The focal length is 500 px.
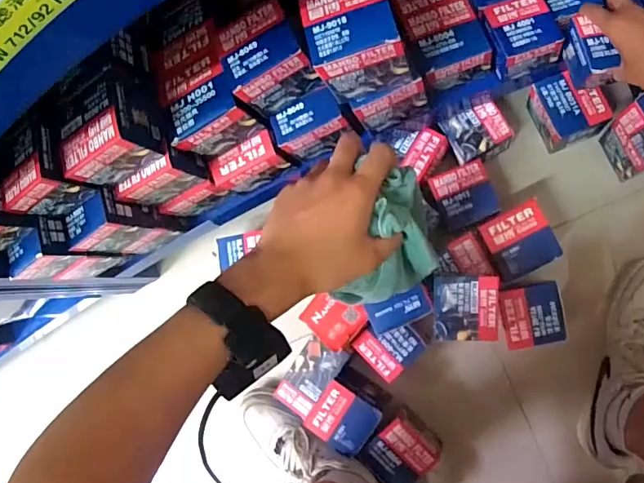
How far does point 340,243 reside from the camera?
0.372 meters

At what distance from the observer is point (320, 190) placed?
15.49 inches

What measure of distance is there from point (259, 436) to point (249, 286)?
40.2 cm

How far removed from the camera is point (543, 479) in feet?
1.936

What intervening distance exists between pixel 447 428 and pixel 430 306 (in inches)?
8.48

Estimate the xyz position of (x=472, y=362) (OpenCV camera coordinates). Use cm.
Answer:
(19.7, 16.3, 63.6)

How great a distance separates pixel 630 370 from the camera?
0.486 metres

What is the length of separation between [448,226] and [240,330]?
34.3 cm

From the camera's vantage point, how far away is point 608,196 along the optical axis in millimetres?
599

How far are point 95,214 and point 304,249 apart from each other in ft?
0.905

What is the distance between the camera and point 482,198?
23.37 inches

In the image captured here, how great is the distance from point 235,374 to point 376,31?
11.77 inches

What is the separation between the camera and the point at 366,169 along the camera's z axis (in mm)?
390

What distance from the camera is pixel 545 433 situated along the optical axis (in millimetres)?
597

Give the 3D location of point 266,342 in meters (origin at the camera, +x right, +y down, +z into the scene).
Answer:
(-0.044, 0.076, 0.379)

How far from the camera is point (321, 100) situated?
532 mm

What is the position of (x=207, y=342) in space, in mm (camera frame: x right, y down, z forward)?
(-76, 63, 317)

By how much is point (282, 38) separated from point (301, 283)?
243mm
